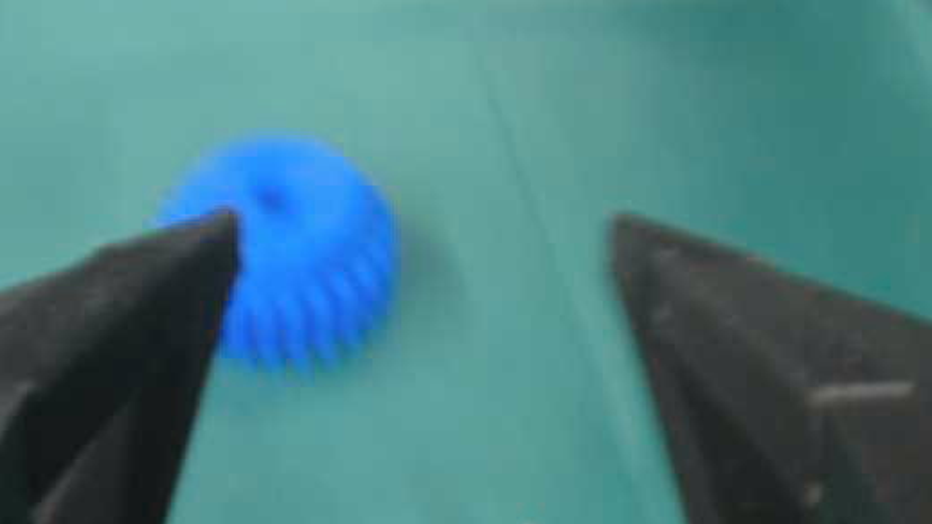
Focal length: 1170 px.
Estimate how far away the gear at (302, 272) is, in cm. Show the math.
Actual span ≈ 7.9 cm
Edges: (240, 143), (343, 355)
Span in the image = √((343 - 240)² + (355 - 143)²) = 236 px
Distance from the camera = focal length · actual span / span in the image = 1170 · 7.9 / 236 = 39.2 cm
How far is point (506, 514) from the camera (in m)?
0.344
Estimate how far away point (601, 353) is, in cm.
38.5
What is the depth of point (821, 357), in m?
0.101
